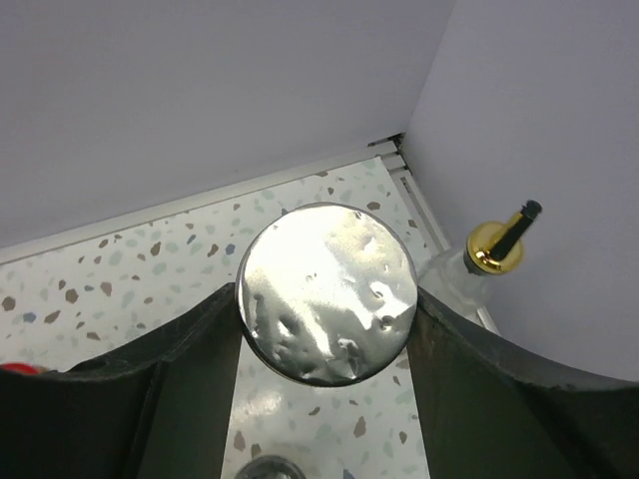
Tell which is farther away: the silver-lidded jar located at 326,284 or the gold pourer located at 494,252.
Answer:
the gold pourer
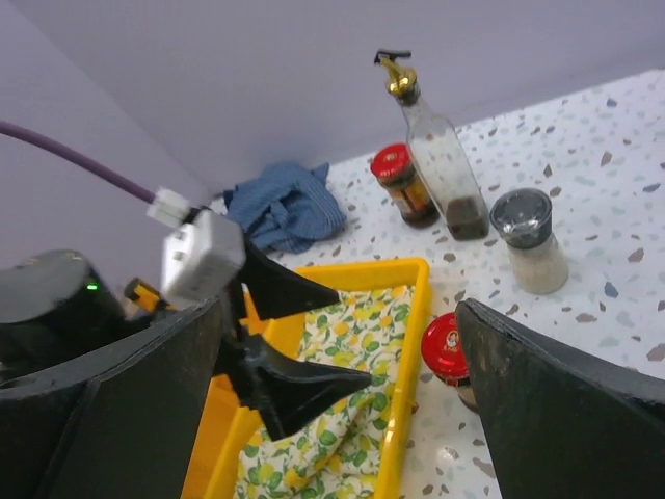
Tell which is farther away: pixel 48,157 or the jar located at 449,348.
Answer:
pixel 48,157
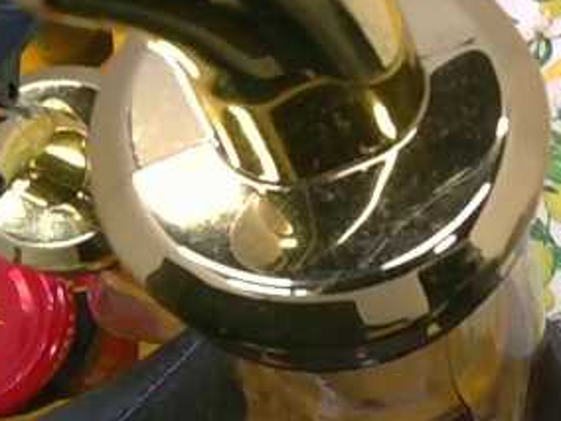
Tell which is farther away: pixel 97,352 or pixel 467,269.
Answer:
pixel 97,352
